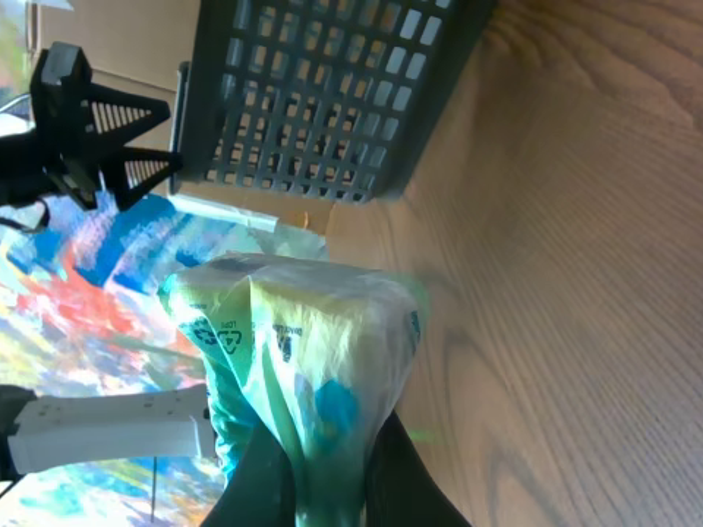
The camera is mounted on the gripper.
In camera coordinates, the spot at column 158, row 237 has a depth of 100.0 cm.
The range from the camera to the spot at column 150, row 201 is 95.3 cm.
The spot at column 611, row 426 is at a depth of 24.3 cm.
The spot at column 46, row 208 is at a depth of 37.9 cm.
Seen from the camera, the spot at column 179, row 356 lies at a depth of 119.3 cm.
In the comparison between the spot at column 268, row 349 and the spot at column 429, row 422, the closer to the camera is the spot at column 268, row 349.
